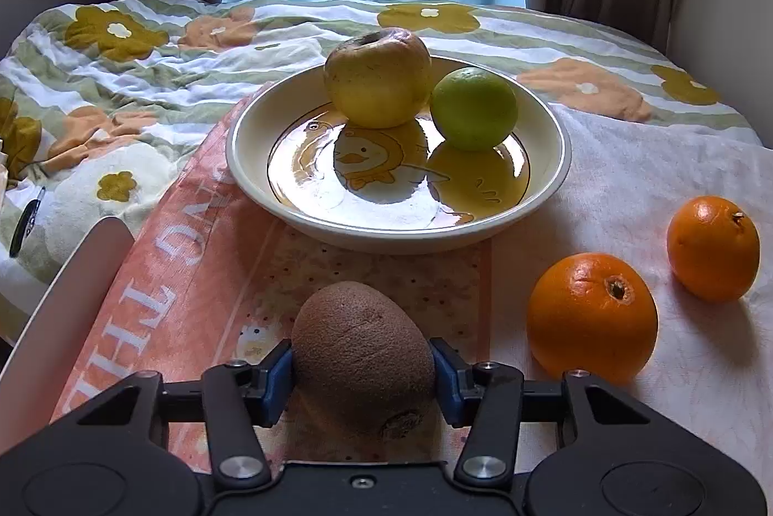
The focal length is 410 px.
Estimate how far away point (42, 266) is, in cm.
48.0
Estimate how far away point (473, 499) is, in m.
0.055
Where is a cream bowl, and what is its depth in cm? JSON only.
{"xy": [289, 99], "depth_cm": 27.1}
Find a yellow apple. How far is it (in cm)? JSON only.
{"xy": [378, 77], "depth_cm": 22.7}
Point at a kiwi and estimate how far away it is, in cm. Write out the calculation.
Pixel: (363, 363)
Opposite edges: (293, 360), (432, 360)
Span in pixels = 432 - 293 = 139 px
True span ~ 4.5 cm
Distance from the camera = focal length * true span / span in pixels = 410 * 4.5 / 139 = 13.3 cm
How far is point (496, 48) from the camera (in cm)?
81.0
